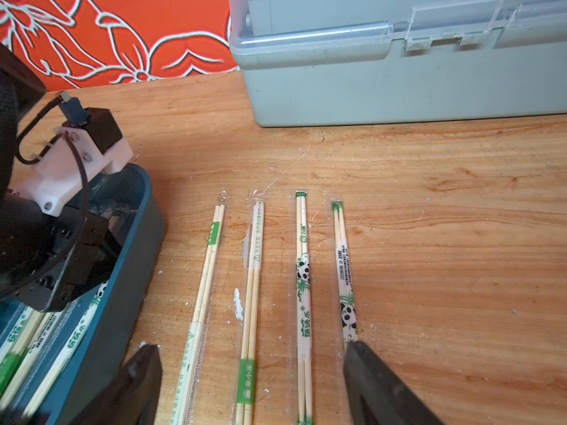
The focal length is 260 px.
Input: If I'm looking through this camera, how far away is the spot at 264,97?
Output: 32.6 centimeters.
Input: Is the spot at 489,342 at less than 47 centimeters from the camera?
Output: Yes.
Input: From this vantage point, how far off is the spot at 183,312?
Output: 23.2 centimeters.
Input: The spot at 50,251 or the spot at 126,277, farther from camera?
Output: The spot at 126,277.
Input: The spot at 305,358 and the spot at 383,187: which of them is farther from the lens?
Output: The spot at 383,187.
